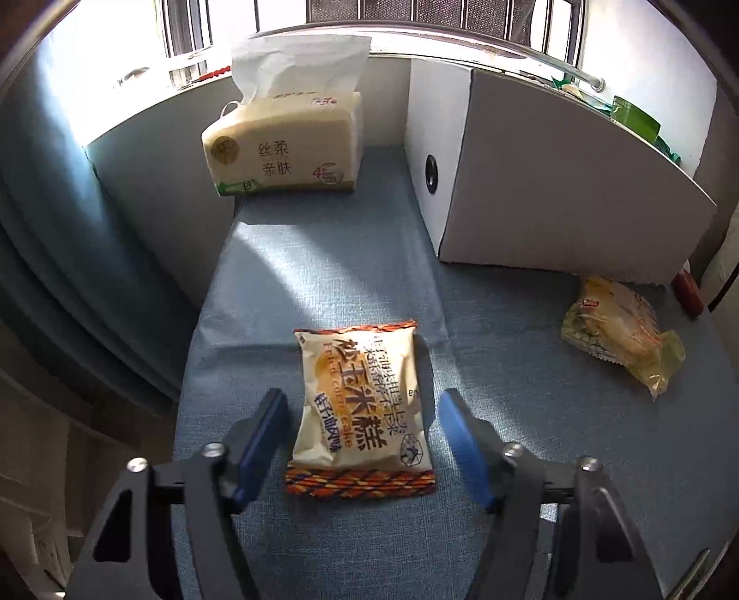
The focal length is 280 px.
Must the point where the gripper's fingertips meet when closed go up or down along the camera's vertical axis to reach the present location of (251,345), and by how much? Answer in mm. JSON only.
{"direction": "up", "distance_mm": 21}

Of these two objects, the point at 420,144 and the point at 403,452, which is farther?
the point at 420,144

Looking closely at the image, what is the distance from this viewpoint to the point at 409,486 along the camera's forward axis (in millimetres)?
100

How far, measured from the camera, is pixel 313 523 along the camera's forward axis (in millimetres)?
93

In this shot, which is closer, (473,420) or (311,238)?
(473,420)

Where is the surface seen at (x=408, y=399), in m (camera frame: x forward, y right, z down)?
(0.112, 0.018, 0.032)

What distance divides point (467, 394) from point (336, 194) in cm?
18.7

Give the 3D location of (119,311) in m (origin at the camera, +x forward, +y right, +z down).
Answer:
(0.307, -0.365, -0.012)

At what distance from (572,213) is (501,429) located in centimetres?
13.2

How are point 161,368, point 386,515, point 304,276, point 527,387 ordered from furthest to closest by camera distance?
point 161,368, point 304,276, point 527,387, point 386,515

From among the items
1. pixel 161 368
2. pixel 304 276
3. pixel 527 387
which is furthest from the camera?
pixel 161 368

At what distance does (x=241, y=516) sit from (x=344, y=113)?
0.254 m

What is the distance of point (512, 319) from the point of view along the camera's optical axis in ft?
0.493

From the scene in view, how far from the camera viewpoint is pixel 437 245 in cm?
17.1

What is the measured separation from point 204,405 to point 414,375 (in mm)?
103

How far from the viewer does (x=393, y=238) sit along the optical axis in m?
0.188

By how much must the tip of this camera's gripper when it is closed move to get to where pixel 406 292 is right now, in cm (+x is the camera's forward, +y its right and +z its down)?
(3.1, 2.5, -5.0)

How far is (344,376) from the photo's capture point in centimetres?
11.1

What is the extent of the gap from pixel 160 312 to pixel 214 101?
1.133 feet

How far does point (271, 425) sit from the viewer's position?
0.313 ft

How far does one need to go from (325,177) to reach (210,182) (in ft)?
0.648

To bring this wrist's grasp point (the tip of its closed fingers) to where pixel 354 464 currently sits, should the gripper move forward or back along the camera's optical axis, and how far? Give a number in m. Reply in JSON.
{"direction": "back", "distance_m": 0.033}

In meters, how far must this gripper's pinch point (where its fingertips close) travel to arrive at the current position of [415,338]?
0.039

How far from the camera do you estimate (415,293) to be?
0.161 meters

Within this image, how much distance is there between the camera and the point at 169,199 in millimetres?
305

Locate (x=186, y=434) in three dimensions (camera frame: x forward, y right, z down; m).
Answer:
(0.113, -0.088, 0.057)

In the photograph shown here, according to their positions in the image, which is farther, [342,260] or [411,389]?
[342,260]
